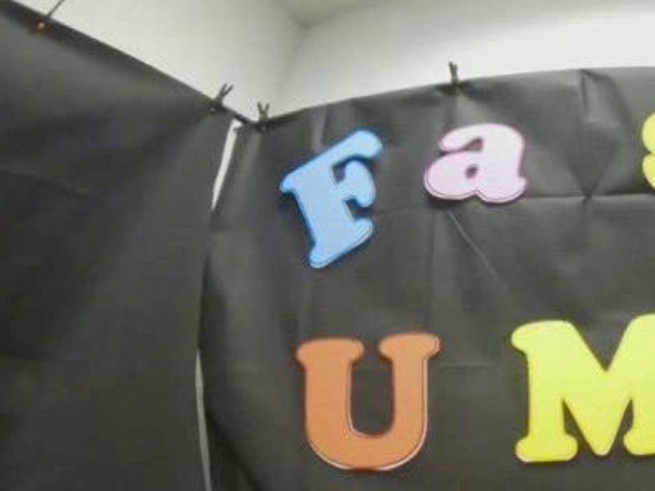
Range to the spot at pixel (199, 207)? Approximately 1.31 m.
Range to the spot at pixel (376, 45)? Approximately 1.75 m.
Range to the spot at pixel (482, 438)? Approximately 0.88 m.
